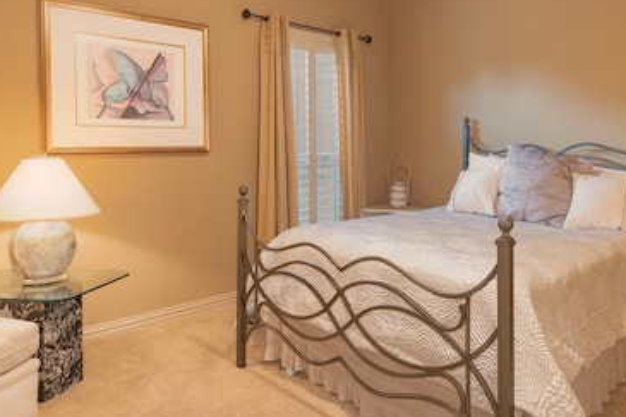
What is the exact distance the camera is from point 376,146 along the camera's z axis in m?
4.73

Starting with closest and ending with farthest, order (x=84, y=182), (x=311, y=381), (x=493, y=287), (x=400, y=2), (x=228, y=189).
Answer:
(x=493, y=287)
(x=311, y=381)
(x=84, y=182)
(x=228, y=189)
(x=400, y=2)

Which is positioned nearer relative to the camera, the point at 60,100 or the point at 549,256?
the point at 549,256

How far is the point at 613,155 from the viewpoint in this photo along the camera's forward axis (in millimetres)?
3198

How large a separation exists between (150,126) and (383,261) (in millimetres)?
2142

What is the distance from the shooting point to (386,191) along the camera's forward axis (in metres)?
4.86

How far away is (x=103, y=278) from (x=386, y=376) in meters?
1.61

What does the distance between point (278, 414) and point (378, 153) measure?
292cm

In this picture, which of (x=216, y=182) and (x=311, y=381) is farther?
(x=216, y=182)

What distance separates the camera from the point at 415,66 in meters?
4.50

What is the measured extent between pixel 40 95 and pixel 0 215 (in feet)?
2.67

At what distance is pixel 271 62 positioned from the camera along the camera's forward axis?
381cm

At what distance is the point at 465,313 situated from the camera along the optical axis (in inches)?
66.4

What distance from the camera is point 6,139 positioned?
296 cm

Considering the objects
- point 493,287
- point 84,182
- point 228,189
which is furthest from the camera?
point 228,189

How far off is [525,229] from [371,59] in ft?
8.42

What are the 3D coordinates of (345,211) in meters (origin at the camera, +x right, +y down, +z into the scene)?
(0.31, 0.02, 4.42)

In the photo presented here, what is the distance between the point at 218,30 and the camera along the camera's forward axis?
11.9 feet

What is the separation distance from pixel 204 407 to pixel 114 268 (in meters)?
1.33

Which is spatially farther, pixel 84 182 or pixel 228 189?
pixel 228 189

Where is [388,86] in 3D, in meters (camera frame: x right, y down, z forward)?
(0.78, -1.24, 4.76)

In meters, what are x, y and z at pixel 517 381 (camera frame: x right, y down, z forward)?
(0.69, 0.57, 1.64)

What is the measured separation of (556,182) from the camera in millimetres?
2898
